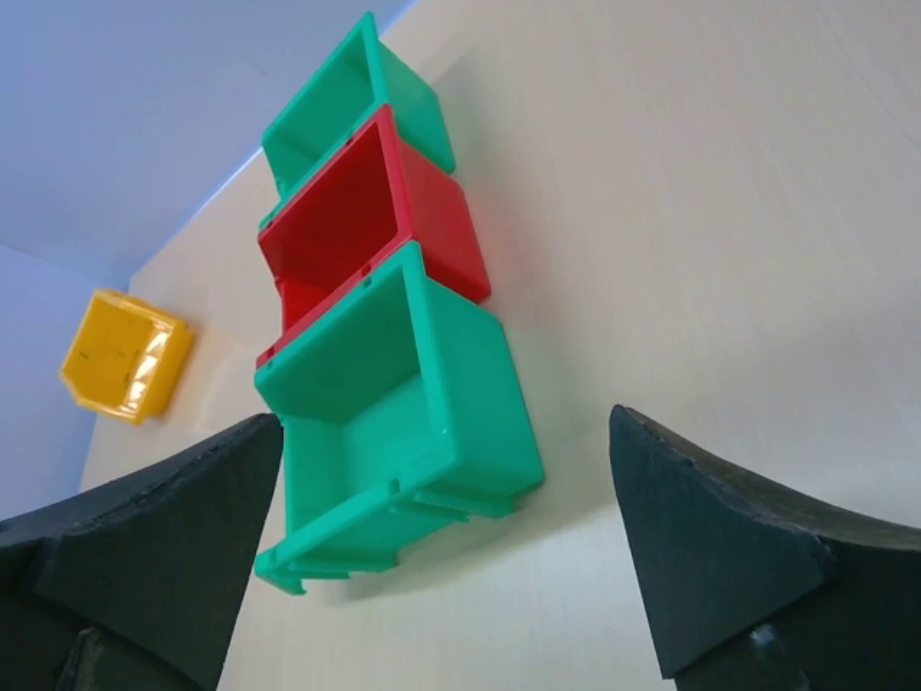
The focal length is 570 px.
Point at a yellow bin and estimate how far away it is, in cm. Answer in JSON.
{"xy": [130, 349], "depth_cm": 73.1}
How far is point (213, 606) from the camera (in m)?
0.109
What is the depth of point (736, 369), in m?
0.229
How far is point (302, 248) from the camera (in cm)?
42.1
